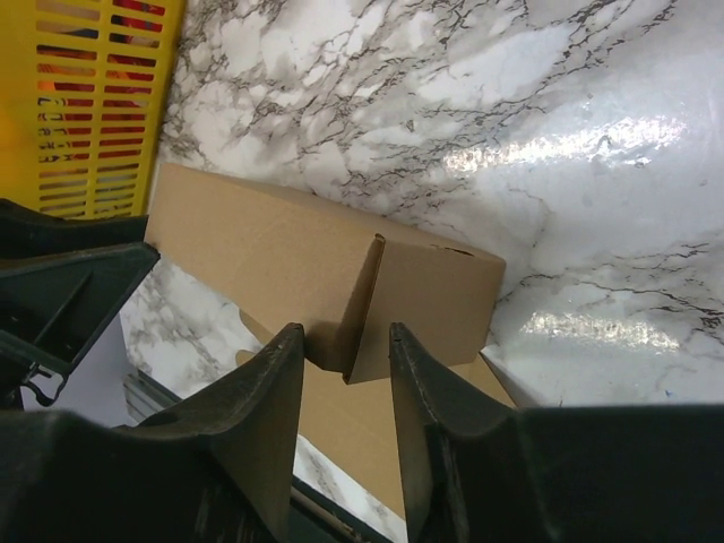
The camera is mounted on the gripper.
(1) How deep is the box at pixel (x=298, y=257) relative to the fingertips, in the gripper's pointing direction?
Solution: about 3.1 centimeters
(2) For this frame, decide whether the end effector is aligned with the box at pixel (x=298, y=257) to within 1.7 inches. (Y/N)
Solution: Y
